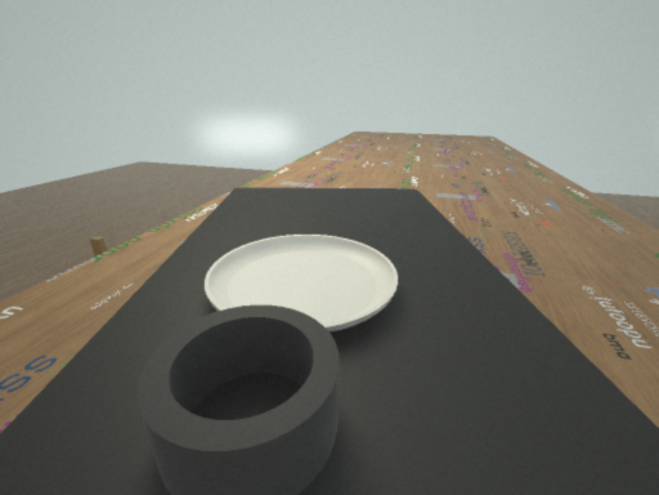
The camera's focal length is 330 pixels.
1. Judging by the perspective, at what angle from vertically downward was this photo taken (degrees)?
66
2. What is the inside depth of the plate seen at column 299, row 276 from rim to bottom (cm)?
1.4
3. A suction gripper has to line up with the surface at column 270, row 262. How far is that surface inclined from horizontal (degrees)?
1
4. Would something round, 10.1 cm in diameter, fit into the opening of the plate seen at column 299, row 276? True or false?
true
